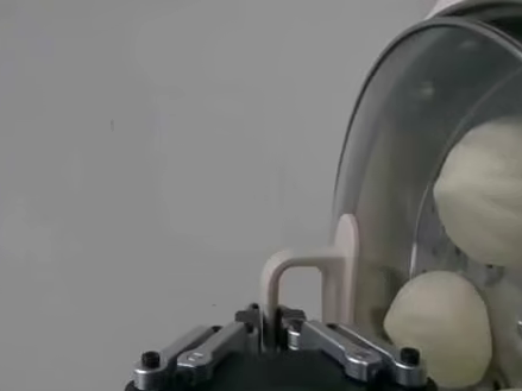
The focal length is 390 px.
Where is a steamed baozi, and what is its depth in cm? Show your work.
Location: (511, 184)
Edges: (511, 117), (511, 265)
Apparent span = 265 - 117 = 148 px
Actual span: about 7.2 cm
Distance = focal length * actual span / apparent span = 390 * 7.2 / 148 = 19.0 cm
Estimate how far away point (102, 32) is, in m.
0.440
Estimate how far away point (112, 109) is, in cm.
45.5
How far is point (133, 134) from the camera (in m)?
0.462
